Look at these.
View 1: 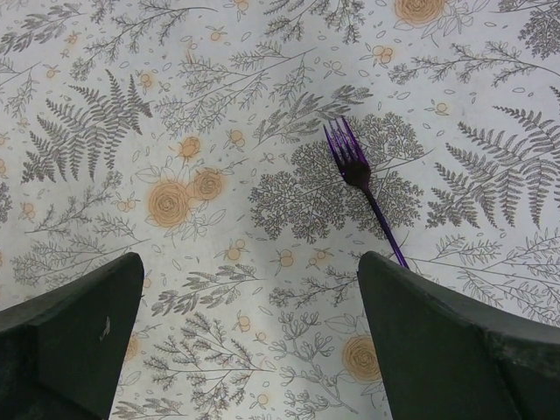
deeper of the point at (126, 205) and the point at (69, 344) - The point at (126, 205).
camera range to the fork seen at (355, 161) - 32.6 cm.
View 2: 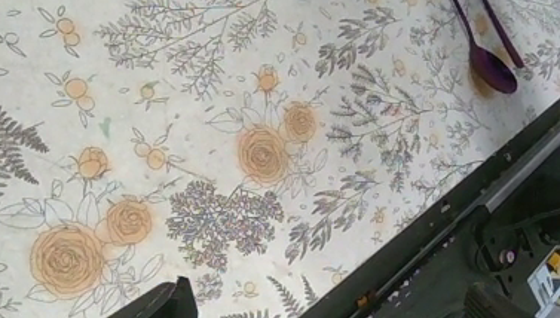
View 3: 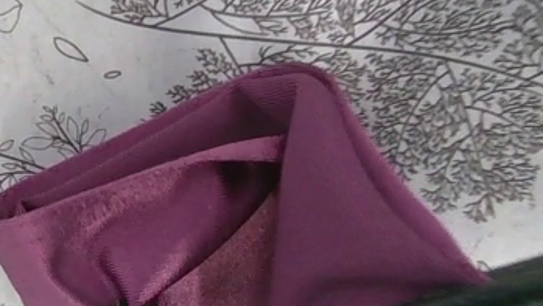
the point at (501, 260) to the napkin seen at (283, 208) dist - 7.4 cm.
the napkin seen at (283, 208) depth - 13.1 cm.
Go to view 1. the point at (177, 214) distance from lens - 34.6 cm.
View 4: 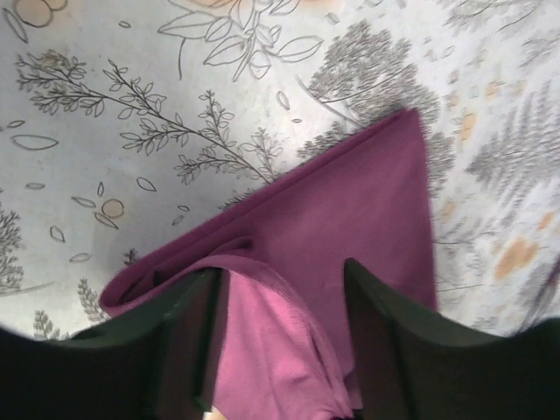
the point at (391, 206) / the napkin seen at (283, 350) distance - 9.8 cm.
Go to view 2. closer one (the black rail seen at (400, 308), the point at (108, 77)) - The point at (108, 77).
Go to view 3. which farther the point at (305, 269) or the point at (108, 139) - The point at (108, 139).
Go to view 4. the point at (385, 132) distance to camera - 18.5 cm.
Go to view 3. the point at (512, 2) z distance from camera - 16.7 cm.
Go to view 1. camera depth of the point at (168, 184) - 34.8 cm.
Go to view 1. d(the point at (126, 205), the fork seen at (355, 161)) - 21.5 cm.
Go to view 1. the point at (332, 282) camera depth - 32.6 cm.
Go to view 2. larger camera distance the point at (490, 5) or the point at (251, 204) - The point at (490, 5).
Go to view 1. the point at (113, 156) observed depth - 35.7 cm.
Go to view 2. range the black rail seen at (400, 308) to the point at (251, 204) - 15.0 cm.
